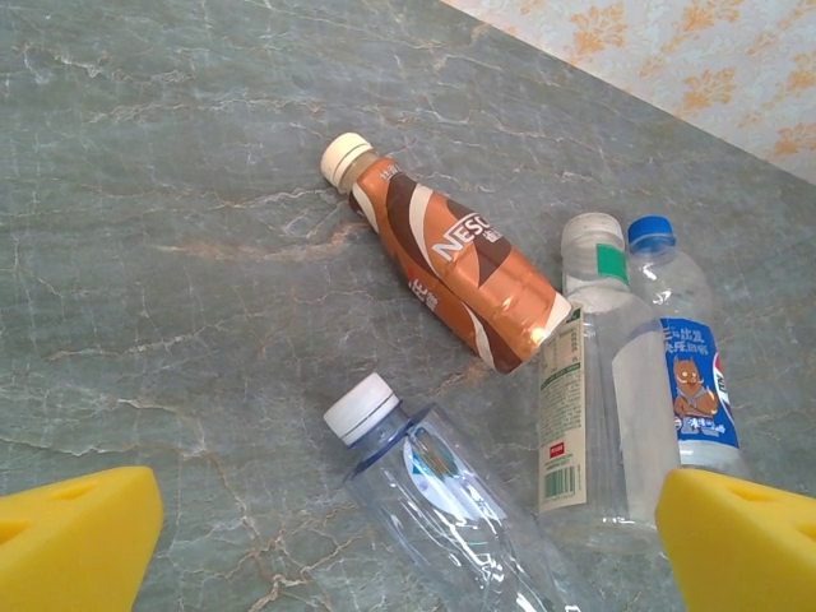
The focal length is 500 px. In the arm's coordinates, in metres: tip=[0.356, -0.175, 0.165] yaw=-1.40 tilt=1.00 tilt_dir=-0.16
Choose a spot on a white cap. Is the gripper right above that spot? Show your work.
White cap: pixel (366, 404)
Spot straight below the gripper: (255, 532)
Offset right in the picture ≈ 0.033 m
Offset up in the picture ≈ 0.049 m
Picture right, in the arm's axes = (cos(yaw), sin(yaw)) = (cos(-1.40), sin(-1.40)) = (0.170, -0.985)
Picture up, in the arm's axes = (-sin(yaw), cos(yaw)) = (0.985, 0.170)
Move = offset right × picture right + offset up × picture up = 0.033 × (0.170, -0.985) + 0.049 × (0.985, 0.170) = (0.054, -0.024) m
Target = tip + move = (0.356, -0.175) + (0.054, -0.024) = (0.410, -0.199) m
Length of the move = √(0.054² + (-0.024)²) = 0.059 m
Lined up (within 0.02 m)? 0.059 ≥ 0.02, so no
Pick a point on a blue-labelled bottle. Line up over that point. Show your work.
Blue-labelled bottle: pixel (429, 490)
Spot straight below the gripper: (255, 532)
Offset right in the picture ≈ 0.059 m
Offset up in the picture ≈ 0.015 m
Picture right, in the arm's axes = (cos(yaw), sin(yaw)) = (cos(-1.40), sin(-1.40)) = (0.170, -0.985)
Picture up, in the arm's axes = (-sin(yaw), cos(yaw)) = (0.985, 0.170)
Move = offset right × picture right + offset up × picture up = 0.059 × (0.170, -0.985) + 0.015 × (0.985, 0.170) = (0.025, -0.056) m
Target = tip + move = (0.356, -0.175) + (0.025, -0.056) = (0.381, -0.231) m
Length of the move = √(0.025² + (-0.056)²) = 0.061 m
Already lined up (within 0.02 m)? 0.061 ≥ 0.02, so no
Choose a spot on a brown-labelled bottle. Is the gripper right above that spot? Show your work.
Brown-labelled bottle: pixel (460, 267)
Spot straight below the gripper: (255, 532)
Offset right in the picture ≈ 0.077 m
Offset up in the picture ≈ 0.123 m
Picture right, in the arm's axes = (cos(yaw), sin(yaw)) = (cos(-1.40), sin(-1.40)) = (0.170, -0.985)
Picture up, in the arm's axes = (-sin(yaw), cos(yaw)) = (0.985, 0.170)
Move = offset right × picture right + offset up × picture up = 0.077 × (0.170, -0.985) + 0.123 × (0.985, 0.170) = (0.134, -0.055) m
Target = tip + move = (0.356, -0.175) + (0.134, -0.055) = (0.490, -0.230) m
Length of the move = √(0.134² + (-0.055)²) = 0.145 m
Lined up (within 0.02 m)? 0.145 ≥ 0.02, so no
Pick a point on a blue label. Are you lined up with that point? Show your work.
Blue label: pixel (704, 417)
Spot straight below the gripper: (255, 532)
Offset right in the picture ≈ 0.230 m
Offset up in the picture ≈ 0.060 m
Picture right, in the arm's axes = (cos(yaw), sin(yaw)) = (cos(-1.40), sin(-1.40)) = (0.170, -0.985)
Picture up, in the arm's axes = (-sin(yaw), cos(yaw)) = (0.985, 0.170)
Move = offset right × picture right + offset up × picture up = 0.230 × (0.170, -0.985) + 0.060 × (0.985, 0.170) = (0.098, -0.216) m
Target = tip + move = (0.356, -0.175) + (0.098, -0.216) = (0.454, -0.391) m
Length of the move = √(0.098² + (-0.216)²) = 0.237 m
Lined up (within 0.02 m)? 0.237 ≥ 0.02, so no
